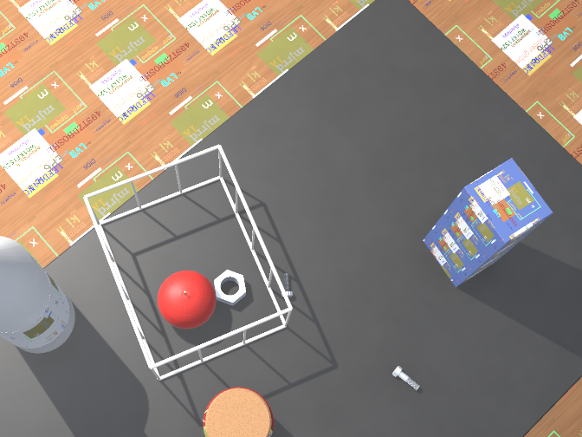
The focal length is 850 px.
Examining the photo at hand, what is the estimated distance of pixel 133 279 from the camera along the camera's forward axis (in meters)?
1.108

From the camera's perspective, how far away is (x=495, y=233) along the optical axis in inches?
36.78

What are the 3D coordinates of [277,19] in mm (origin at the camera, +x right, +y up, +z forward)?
(-30, 451, 1927)

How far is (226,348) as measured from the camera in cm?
108.9

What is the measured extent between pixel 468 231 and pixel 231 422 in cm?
35.0

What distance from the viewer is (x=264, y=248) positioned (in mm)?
1011

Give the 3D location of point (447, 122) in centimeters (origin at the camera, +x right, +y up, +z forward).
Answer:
(22.1, 13.5, 120.3)

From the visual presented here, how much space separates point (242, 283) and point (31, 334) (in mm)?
273

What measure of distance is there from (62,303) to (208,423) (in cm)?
22.9

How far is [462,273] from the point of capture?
1.086 meters

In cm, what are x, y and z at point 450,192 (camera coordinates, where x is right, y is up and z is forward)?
(22.0, 3.5, 117.2)

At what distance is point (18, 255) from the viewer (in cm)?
85.5

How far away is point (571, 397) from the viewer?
1714 millimetres

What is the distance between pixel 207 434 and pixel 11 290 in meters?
0.279

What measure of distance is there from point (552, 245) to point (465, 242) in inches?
7.85

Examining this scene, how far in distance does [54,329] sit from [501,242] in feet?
1.732

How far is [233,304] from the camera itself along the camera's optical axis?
3.613ft

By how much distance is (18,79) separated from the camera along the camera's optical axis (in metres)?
1.843
